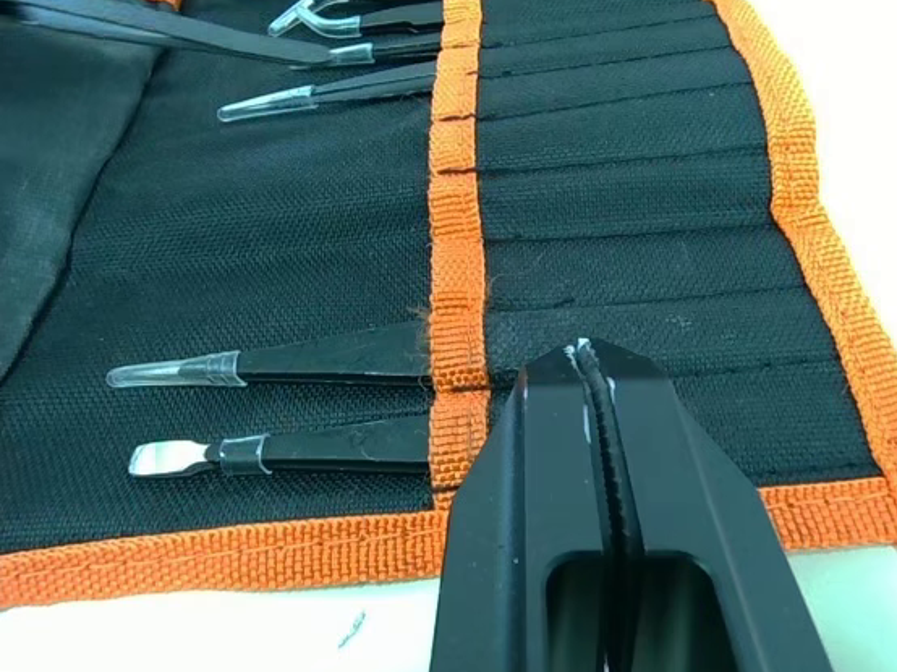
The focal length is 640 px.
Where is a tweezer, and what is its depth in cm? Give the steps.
Location: (405, 80)
Endpoints: (219, 108), (434, 76)
Size in pixels = √((434 − 219)² + (108 − 76)²) = 217 px
True size ≈ 5.8 cm
Depth = focal length × true size ÷ size in pixels = 640 × 5.8 ÷ 217 = 17.1 cm
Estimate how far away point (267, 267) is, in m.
0.13
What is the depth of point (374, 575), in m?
0.10
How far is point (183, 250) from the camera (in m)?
0.14
